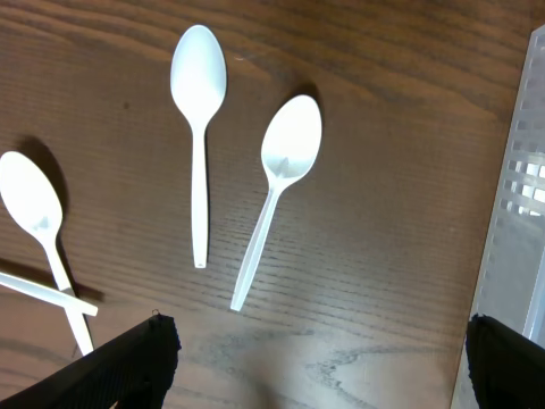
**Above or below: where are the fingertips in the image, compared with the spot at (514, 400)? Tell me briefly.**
In the image, the fingertips are above the spot at (514, 400).

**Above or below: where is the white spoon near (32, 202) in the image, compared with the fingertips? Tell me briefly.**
The white spoon near (32, 202) appears above the fingertips in the image.

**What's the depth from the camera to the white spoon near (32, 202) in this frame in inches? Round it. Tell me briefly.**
Around 10 inches.

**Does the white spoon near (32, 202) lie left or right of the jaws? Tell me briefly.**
From what I can see, left.

